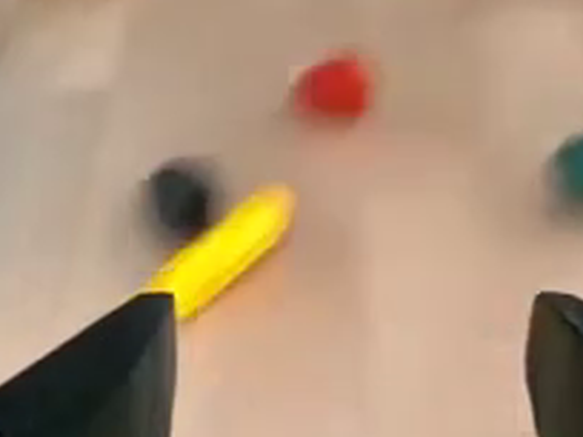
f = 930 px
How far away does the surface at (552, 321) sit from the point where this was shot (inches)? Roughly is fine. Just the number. 4
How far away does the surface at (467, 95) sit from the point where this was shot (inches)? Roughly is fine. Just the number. 13
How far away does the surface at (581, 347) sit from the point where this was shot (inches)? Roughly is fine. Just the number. 4
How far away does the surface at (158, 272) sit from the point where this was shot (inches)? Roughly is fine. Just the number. 11
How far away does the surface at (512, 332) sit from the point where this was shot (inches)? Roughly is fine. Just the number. 11
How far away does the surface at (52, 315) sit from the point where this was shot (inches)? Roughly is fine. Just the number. 11
